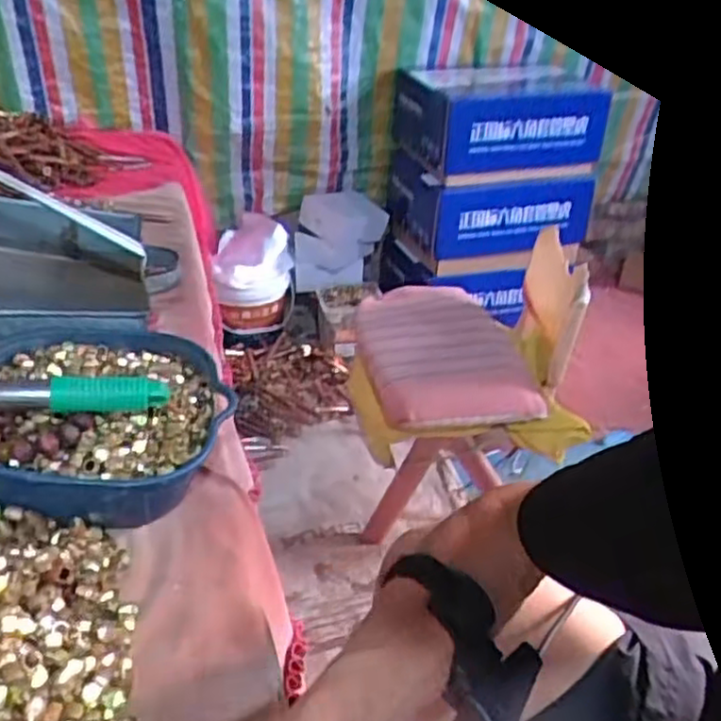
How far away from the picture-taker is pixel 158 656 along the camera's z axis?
49.7 centimetres

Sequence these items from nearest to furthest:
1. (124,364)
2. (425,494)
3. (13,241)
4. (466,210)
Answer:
(124,364)
(13,241)
(425,494)
(466,210)

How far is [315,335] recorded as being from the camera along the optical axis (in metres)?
1.855

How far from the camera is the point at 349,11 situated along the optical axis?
5.719ft

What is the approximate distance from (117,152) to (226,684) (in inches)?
48.35

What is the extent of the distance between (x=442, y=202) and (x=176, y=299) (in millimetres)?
815

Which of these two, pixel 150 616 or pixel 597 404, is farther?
pixel 597 404

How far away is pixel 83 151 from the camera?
1.407m

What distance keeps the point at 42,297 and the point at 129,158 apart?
24.82 inches

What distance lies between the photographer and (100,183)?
1332 millimetres

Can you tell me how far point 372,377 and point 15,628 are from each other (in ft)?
2.300

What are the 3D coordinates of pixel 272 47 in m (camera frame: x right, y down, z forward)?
(-0.217, -0.769, 1.762)

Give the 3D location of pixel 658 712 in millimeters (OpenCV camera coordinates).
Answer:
(209, 247, 504)

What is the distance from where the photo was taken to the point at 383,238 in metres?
1.889

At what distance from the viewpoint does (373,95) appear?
1833mm

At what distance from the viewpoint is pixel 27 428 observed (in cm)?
56.0

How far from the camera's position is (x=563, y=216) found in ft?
5.637

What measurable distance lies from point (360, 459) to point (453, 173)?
674mm

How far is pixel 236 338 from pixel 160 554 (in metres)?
1.137

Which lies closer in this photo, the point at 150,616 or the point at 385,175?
the point at 150,616

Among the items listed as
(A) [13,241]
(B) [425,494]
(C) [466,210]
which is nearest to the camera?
(A) [13,241]

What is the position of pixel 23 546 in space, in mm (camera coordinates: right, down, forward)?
(-245, 136, 521)

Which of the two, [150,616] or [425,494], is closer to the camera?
[150,616]
